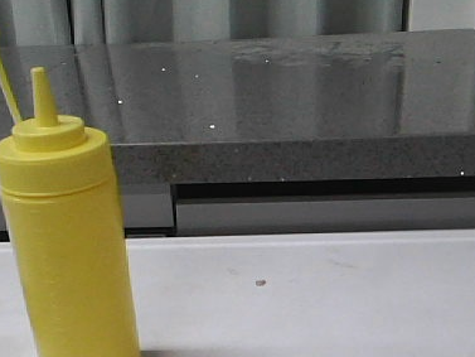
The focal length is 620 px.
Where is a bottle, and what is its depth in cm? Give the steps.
Pixel: (59, 196)
Edge pixels: (13, 248), (123, 229)
Apparent span = √((123 - 13)² + (248 - 229)²) = 112 px
Physical span ≈ 5.9 cm
Depth = focal length · physical span / apparent span = 620 · 5.9 / 112 = 32.7 cm
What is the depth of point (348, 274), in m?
0.523
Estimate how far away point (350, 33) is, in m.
1.127
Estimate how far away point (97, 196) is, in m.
0.330
